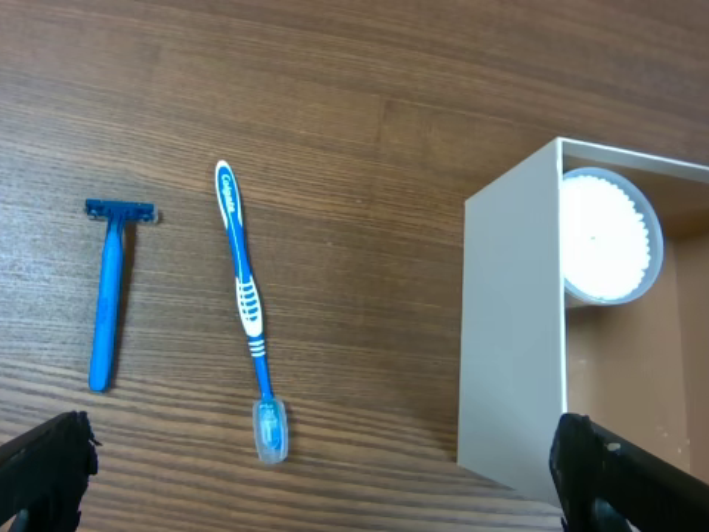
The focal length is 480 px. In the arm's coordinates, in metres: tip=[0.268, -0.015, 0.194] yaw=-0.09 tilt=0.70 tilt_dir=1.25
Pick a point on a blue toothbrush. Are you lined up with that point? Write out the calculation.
Blue toothbrush: pixel (269, 413)
Spot straight below the gripper: (258, 396)
Error right in the picture ≈ 0.006 m
Error up in the picture ≈ -0.009 m
Picture right, in the arm's axes = (cos(yaw), sin(yaw)) = (cos(-0.09), sin(-0.09)) = (0.996, -0.090)
Picture up, in the arm's axes = (-sin(yaw), cos(yaw)) = (0.090, 0.996)
Move = error right * picture right + error up * picture up = 0.006 * (0.996, -0.090) + (-0.009) * (0.090, 0.996) = (0.005, -0.010) m
Goal = tip + move = (0.268, -0.015) + (0.005, -0.010) = (0.273, -0.025) m
Distance to move = sqrt(0.005^2 + (-0.010)^2) = 0.011 m
Lined up (within 0.02 m)? 0.011 < 0.02, so yes
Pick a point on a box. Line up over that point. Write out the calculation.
Box: pixel (669, 364)
Spot straight below the gripper: (258, 396)
Error right in the picture ≈ 0.306 m
Error up in the picture ≈ 0.023 m
Picture right, in the arm's axes = (cos(yaw), sin(yaw)) = (cos(-0.09), sin(-0.09)) = (0.996, -0.090)
Picture up, in the arm's axes = (-sin(yaw), cos(yaw)) = (0.090, 0.996)
Move = error right * picture right + error up * picture up = 0.306 * (0.996, -0.090) + 0.023 * (0.090, 0.996) = (0.307, -0.005) m
Goal = tip + move = (0.268, -0.015) + (0.307, -0.005) = (0.575, -0.020) m
Distance to move = sqrt(0.307^2 + (-0.005)^2) = 0.307 m
Lined up before the move (within 0.02 m)? 0.307 >= 0.02, so no
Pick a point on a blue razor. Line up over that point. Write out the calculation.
Blue razor: pixel (124, 213)
Spot straight below the gripper: (258, 396)
Error right in the picture ≈ -0.085 m
Error up in the picture ≈ 0.107 m
Picture right, in the arm's axes = (cos(yaw), sin(yaw)) = (cos(-0.09), sin(-0.09)) = (0.996, -0.090)
Picture up, in the arm's axes = (-sin(yaw), cos(yaw)) = (0.090, 0.996)
Move = error right * picture right + error up * picture up = -0.085 * (0.996, -0.090) + 0.107 * (0.090, 0.996) = (-0.075, 0.114) m
Goal = tip + move = (0.268, -0.015) + (-0.075, 0.114) = (0.193, 0.099) m
Distance to move = sqrt((-0.075)^2 + 0.114^2) = 0.136 m
Lined up before the move (within 0.02 m)? 0.136 >= 0.02, so no
